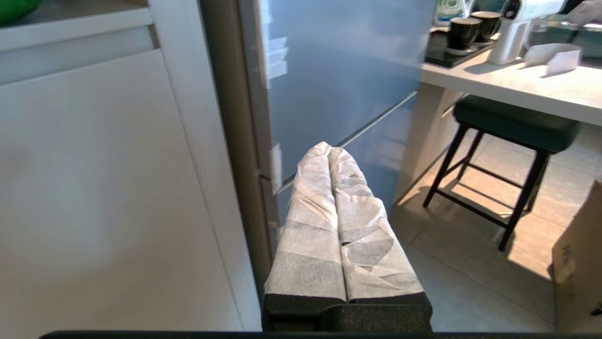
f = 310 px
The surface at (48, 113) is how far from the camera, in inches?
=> The surface at (48, 113) sits about 13.3 inches away.
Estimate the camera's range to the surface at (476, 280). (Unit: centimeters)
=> Estimated at 131.7 centimeters.
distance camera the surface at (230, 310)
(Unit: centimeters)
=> Around 79.6 centimeters.
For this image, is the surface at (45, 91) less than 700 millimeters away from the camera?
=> Yep
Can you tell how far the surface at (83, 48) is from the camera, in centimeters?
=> I'd say 34.4 centimeters.
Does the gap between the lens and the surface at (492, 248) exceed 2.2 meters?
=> Nope
